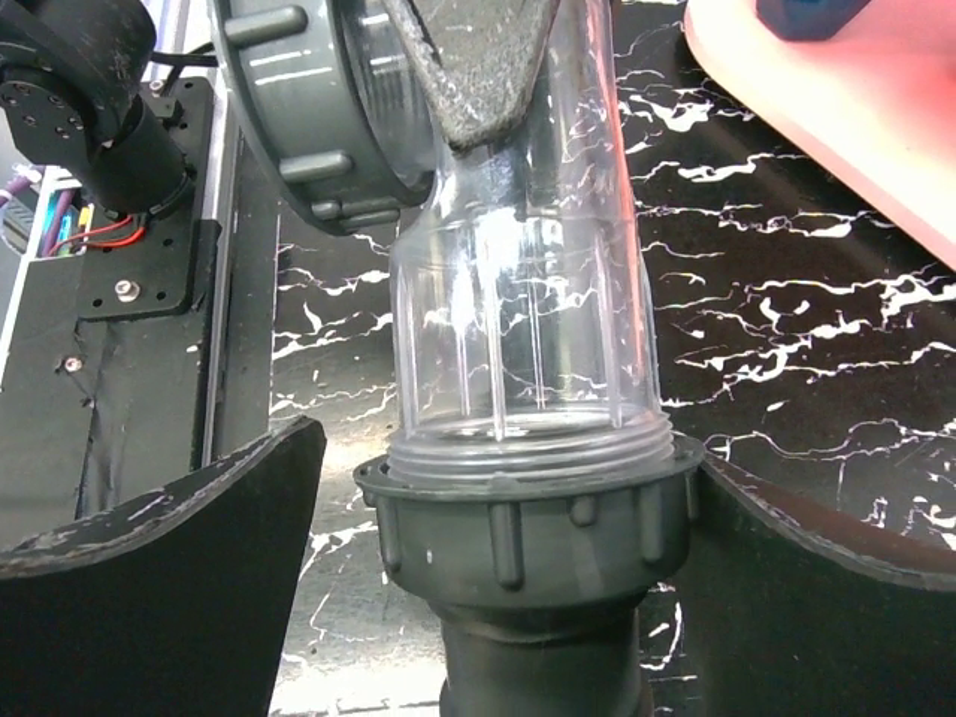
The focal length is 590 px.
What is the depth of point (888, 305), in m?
0.354
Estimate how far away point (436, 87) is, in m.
0.093
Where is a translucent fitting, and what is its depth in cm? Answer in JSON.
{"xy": [526, 362], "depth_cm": 9.9}
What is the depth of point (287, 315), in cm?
36.5
